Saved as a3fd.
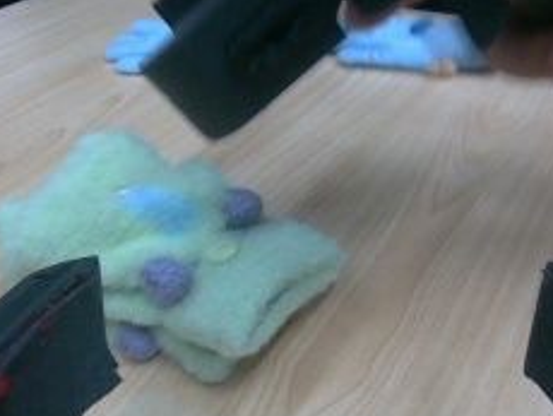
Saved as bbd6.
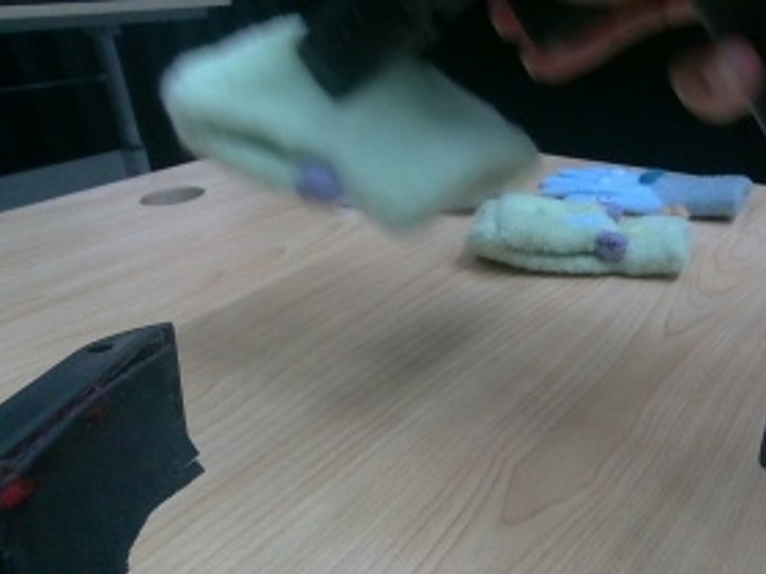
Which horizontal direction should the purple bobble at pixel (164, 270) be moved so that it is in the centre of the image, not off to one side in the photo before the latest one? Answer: Right
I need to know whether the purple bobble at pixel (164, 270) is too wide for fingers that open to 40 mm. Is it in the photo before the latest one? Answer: No
